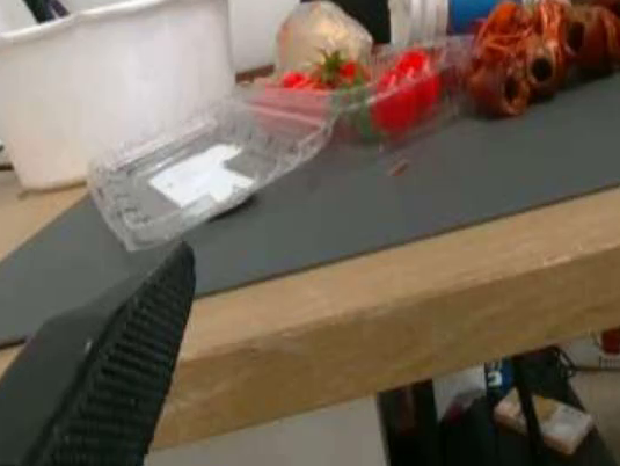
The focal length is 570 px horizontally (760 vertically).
Camera distance of the spot at pixel (558, 375)? Use inches. No need to be exact. Format: JSON
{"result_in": 52}
The spot at pixel (486, 9) is how far from the spot at pixel (558, 375)? Use inches. No need to be exact. Format: JSON
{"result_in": 40}
How much greater is the camera distance to the spot at pixel (598, 169) than to the spot at pixel (585, 259)? Use inches. No need to be exact. Format: JSON
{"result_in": 2}
I need to know which is nearer the camera, the spot at pixel (285, 216) or the spot at pixel (486, 9). Format: JSON
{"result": "spot at pixel (285, 216)"}
Say whether the spot at pixel (188, 182) sits closer to the lens than the spot at pixel (355, 261) does. Format: JSON
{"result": false}
How much is the distance from the spot at pixel (188, 182) to the spot at pixel (585, 259)? Use inches. No need to be exact. Format: JSON
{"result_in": 10}
